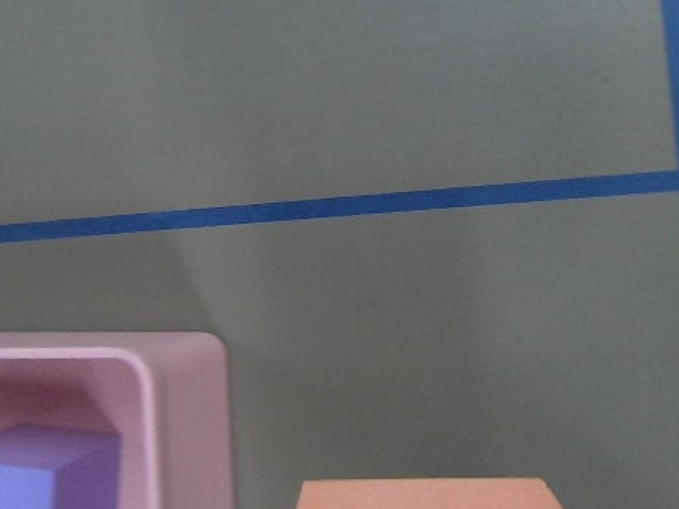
1. Please verify whether the lens is less than 80 cm from the surface at 613,9. (Y/N)
Y.
2. what depth is the surface at 475,68 at
Answer in centimetres. Round it.
34
3. Could you tell me how far apart the surface at 98,14 and the surface at 305,410 really are in centimetres? Round it.
24
